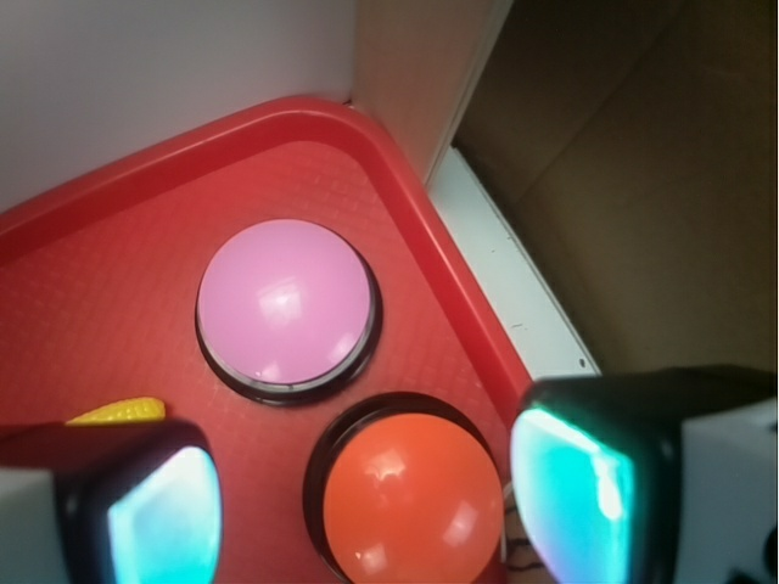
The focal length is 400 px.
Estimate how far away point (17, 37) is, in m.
0.128
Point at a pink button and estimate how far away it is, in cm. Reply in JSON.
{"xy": [284, 304], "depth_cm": 16.1}
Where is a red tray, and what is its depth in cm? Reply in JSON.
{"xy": [110, 196], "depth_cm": 19.7}
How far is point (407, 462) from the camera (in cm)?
15.1
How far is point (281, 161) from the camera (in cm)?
21.8
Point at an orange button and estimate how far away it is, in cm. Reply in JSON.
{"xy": [410, 499], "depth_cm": 14.7}
